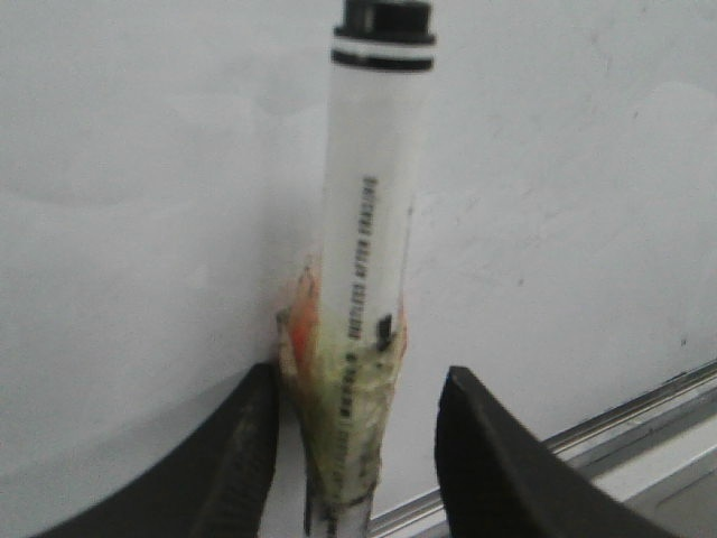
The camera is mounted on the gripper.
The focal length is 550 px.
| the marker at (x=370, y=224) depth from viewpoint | 0.086 meters |
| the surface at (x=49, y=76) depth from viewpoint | 0.079 meters |
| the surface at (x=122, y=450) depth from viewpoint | 0.109 meters |
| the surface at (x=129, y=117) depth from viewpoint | 0.085 meters |
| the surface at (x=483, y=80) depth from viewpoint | 0.108 meters |
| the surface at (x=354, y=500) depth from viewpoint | 0.111 meters |
